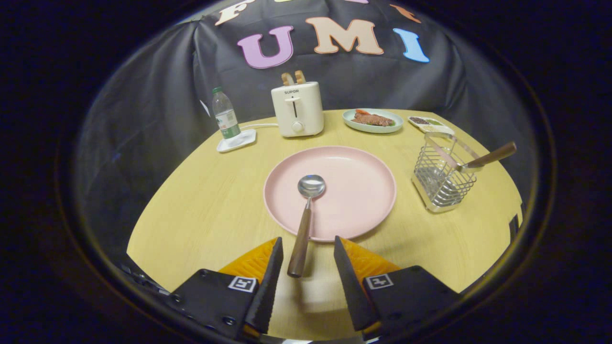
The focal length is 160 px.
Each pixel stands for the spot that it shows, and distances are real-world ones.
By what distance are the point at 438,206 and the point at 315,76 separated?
763 millimetres

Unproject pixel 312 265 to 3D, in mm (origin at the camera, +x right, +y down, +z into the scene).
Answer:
(4, 118, 158)

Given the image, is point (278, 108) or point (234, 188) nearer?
point (234, 188)

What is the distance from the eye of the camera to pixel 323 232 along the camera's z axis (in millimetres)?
191

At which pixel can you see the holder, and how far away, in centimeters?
[442, 179], 15.2 centimeters

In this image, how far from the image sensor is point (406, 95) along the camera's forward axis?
586 millimetres

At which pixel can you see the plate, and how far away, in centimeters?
(354, 191), 24.3 centimeters

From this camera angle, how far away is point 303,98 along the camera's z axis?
0.34 meters

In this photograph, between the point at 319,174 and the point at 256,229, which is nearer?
the point at 256,229

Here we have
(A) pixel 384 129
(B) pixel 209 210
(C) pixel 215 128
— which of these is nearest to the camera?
(B) pixel 209 210

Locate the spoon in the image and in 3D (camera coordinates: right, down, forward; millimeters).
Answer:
(306, 217), at (-4, 53, 181)

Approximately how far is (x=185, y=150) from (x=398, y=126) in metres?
1.04

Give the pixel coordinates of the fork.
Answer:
(487,158)

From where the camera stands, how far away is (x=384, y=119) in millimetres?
387

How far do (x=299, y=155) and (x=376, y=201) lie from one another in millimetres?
178

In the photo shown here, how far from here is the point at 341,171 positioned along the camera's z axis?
0.935 feet

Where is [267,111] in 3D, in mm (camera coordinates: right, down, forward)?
(-218, -405, 735)

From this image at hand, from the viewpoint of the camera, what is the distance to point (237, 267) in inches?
3.37

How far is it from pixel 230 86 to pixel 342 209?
2.845 feet

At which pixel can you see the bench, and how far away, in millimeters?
[201, 210], 251 millimeters

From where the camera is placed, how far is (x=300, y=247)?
0.441ft

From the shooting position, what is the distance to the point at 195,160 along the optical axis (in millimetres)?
445
